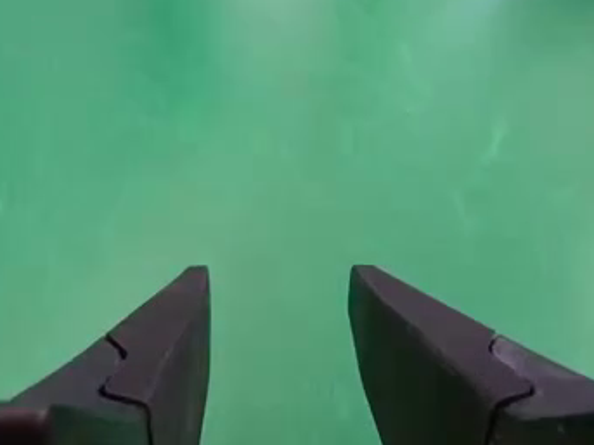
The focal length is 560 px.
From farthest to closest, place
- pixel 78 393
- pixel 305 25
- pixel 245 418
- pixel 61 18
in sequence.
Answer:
pixel 305 25, pixel 61 18, pixel 245 418, pixel 78 393

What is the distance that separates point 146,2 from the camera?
27.7 cm

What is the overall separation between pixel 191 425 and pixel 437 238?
0.541 feet

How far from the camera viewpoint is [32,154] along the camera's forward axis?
0.685ft

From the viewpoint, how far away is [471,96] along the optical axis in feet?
0.946

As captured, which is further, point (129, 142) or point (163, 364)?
point (129, 142)

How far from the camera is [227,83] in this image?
25.5 centimetres

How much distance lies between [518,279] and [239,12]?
0.185m

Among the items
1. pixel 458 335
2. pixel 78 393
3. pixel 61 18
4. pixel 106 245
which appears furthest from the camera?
pixel 61 18

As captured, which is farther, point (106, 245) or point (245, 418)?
point (106, 245)

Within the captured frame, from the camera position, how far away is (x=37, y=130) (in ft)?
0.709

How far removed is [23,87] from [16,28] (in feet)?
0.135

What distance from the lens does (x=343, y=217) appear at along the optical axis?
0.226 metres

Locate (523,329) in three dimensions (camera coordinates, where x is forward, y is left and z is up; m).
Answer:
(0.214, -0.081, -0.038)

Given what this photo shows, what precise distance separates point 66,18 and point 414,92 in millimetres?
174

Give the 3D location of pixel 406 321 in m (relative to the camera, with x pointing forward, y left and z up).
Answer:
(0.083, -0.015, -0.014)

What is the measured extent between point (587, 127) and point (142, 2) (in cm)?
23.2

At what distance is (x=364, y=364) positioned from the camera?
101 mm

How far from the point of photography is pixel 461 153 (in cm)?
26.2

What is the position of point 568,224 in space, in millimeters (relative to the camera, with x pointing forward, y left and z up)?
(251, -113, 0)

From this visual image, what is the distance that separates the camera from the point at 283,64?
27.2 cm

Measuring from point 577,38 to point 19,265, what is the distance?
0.323m

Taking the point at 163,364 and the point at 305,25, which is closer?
the point at 163,364
